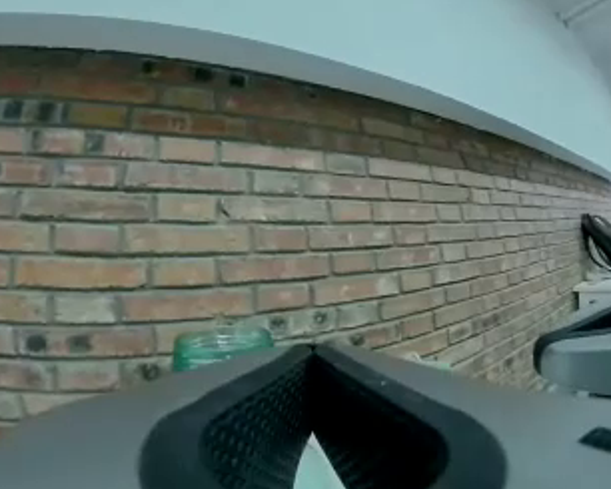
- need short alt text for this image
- Robot gripper facing a brick wall with a green glass object nearby.
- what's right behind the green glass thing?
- The brick wall is behind it.
- Which is further off, the point at x=304, y=134 or the point at x=518, y=122?
- the point at x=518, y=122
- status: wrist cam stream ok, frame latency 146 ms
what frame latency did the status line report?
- 146 ms
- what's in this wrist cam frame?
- Dark gripper fingers are in the foreground over a grey surface, with a greenish glass jar-like object behind them and a brick wall below a pale upper wall or ceiling.
